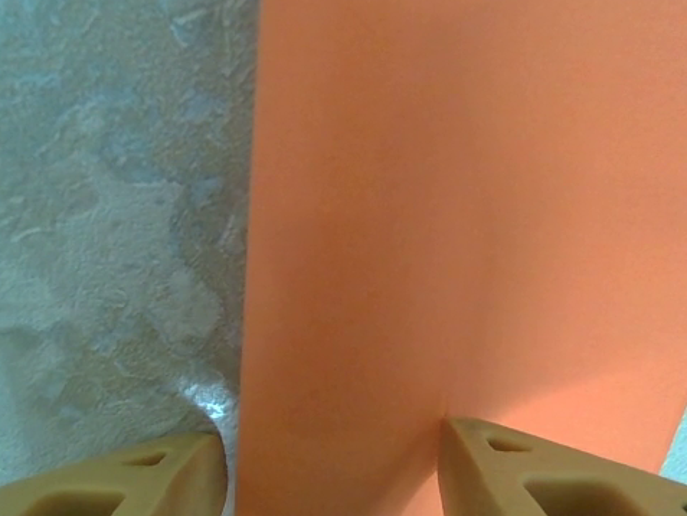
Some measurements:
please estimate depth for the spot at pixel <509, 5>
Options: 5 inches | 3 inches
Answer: 3 inches
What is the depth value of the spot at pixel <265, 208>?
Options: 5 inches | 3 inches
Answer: 3 inches
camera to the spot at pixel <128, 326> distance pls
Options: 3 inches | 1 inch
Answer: 3 inches
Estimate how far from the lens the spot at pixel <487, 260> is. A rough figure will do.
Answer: 3 inches
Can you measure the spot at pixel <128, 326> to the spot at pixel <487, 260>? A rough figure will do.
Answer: 2 inches
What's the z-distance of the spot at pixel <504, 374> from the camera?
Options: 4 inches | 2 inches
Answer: 4 inches
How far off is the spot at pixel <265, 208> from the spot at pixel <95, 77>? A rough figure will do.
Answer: 1 inch
